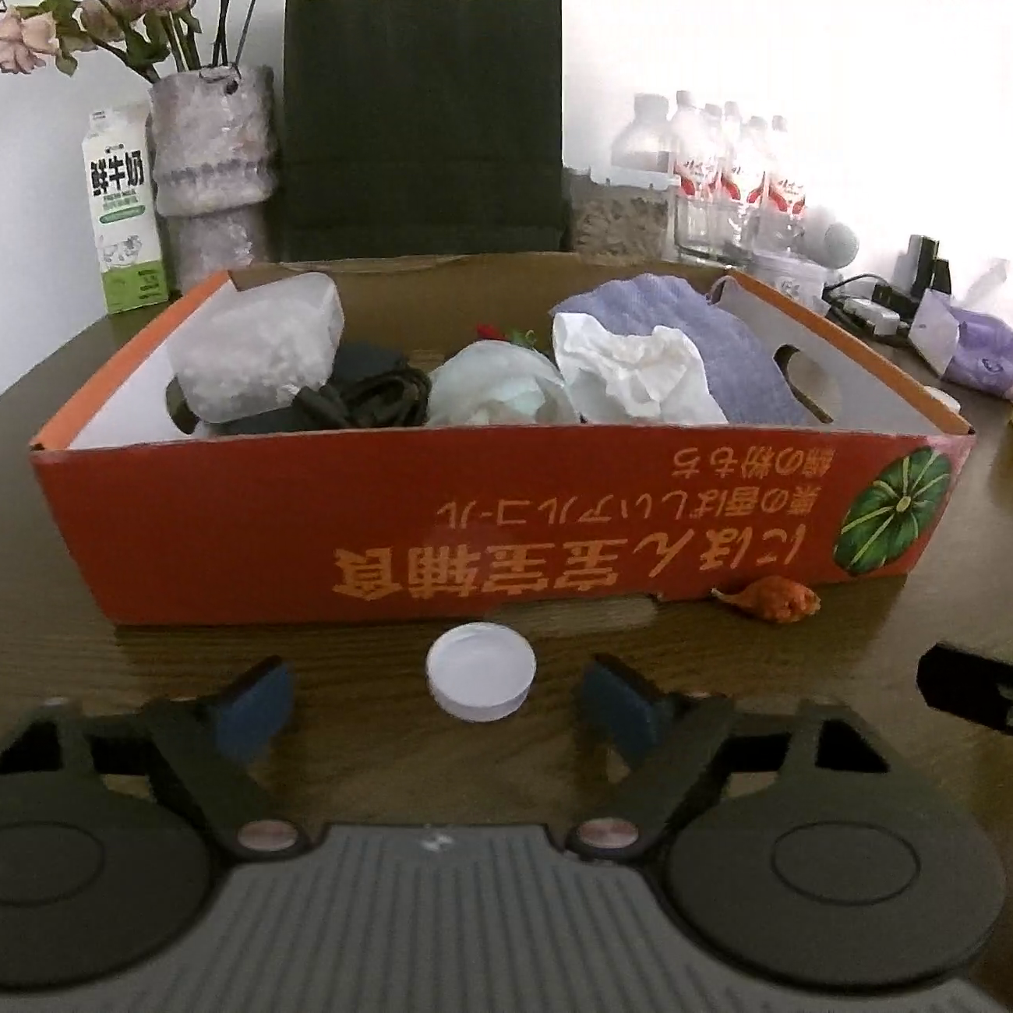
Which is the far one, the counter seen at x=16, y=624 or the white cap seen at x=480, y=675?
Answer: The counter.
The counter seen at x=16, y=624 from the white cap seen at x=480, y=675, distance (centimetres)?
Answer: About 18.1 centimetres.
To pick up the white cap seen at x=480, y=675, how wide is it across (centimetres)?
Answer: About 3.1 centimetres.
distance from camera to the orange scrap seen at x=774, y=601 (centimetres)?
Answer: About 17.6 centimetres.
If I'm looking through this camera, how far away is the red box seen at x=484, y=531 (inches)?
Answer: About 6.3 inches.
